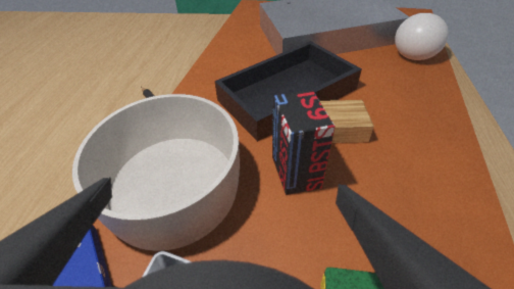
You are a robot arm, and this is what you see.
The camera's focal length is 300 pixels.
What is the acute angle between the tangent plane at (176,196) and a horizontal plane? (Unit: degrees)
0°.
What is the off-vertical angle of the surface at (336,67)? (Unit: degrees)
1°.
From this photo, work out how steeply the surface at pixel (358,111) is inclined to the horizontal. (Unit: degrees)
0°.
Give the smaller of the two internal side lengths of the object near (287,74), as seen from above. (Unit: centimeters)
7.2 centimetres.
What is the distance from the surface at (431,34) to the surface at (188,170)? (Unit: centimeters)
31.6 centimetres.
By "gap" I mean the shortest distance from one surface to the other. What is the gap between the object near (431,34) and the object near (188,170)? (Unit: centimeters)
25.5 centimetres.
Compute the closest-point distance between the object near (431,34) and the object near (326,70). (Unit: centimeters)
8.2 centimetres.
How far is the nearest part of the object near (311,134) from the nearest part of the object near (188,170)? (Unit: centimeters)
3.3 centimetres.
